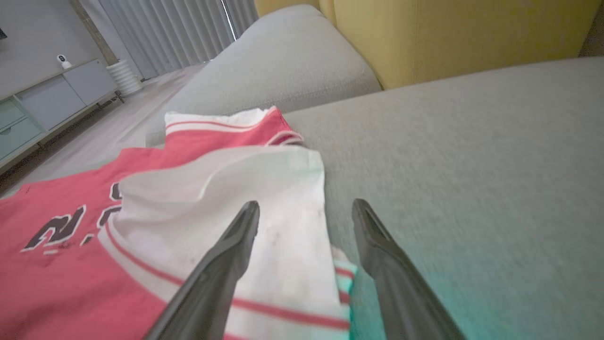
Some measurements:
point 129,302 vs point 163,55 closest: point 129,302
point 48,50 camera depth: 2.11 m
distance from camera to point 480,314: 0.09 m
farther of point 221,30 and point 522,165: point 221,30
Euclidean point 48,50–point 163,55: 1.33 m
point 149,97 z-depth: 2.45 m
